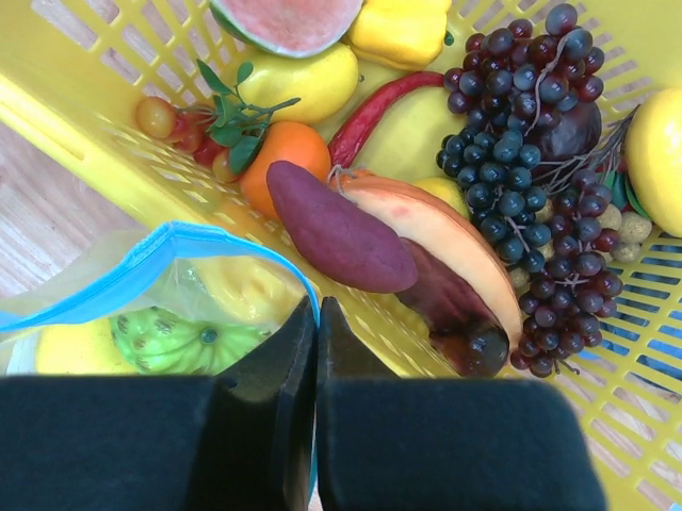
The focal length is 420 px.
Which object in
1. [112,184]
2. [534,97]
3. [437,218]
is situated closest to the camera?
[112,184]

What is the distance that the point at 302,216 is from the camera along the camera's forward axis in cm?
24.9

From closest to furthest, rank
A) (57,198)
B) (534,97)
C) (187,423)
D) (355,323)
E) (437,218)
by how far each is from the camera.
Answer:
(187,423) → (355,323) → (437,218) → (534,97) → (57,198)

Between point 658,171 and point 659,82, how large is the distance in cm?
6.9

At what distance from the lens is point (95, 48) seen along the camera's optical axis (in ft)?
0.620

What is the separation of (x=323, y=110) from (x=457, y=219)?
0.136 meters

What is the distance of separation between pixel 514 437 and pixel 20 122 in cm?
15.4

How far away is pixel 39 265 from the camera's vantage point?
0.348 meters

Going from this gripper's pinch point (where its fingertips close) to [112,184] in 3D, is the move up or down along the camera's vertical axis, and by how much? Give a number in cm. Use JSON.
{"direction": "up", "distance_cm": 4.1}

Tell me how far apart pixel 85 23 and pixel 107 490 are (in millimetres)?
209

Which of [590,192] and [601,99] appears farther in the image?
[601,99]

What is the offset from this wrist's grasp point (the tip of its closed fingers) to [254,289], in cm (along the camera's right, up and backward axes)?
(-2.2, 0.7, 0.8)

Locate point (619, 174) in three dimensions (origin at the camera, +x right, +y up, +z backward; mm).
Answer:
(234, 66, -341)

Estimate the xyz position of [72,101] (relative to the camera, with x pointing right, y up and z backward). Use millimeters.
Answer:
(-113, 64, -174)

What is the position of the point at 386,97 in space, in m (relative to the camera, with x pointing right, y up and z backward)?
(0.041, 0.133, -0.355)

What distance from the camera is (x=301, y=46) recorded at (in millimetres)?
282

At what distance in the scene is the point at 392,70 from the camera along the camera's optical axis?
0.373 m

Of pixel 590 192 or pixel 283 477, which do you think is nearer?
pixel 283 477

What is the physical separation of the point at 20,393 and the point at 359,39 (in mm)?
344

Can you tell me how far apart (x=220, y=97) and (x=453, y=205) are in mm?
189

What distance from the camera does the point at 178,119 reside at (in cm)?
26.6

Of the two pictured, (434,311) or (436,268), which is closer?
(436,268)

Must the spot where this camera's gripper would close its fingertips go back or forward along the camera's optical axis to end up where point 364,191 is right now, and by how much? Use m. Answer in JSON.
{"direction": "forward", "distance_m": 0.124}

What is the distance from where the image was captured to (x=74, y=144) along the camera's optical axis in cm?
12.7

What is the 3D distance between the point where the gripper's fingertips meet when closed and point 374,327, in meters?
0.097

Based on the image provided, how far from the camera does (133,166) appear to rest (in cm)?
13.4

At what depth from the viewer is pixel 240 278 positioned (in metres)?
0.140
